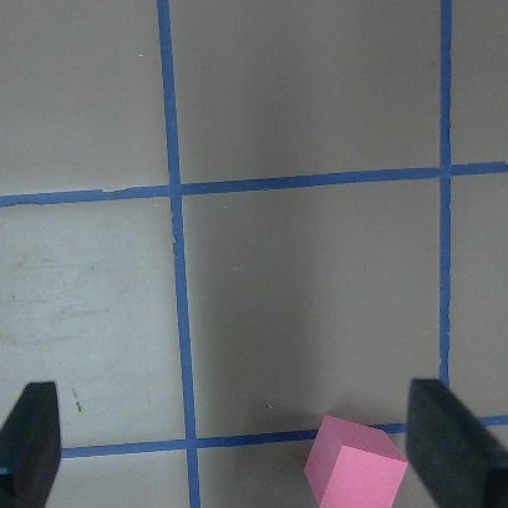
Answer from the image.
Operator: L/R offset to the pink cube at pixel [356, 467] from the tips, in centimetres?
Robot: Right: 12.1 cm.
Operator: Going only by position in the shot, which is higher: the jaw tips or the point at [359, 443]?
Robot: The jaw tips.
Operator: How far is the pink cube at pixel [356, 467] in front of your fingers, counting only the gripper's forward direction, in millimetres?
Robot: 293 mm.
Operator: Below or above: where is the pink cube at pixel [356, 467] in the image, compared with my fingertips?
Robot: Below.
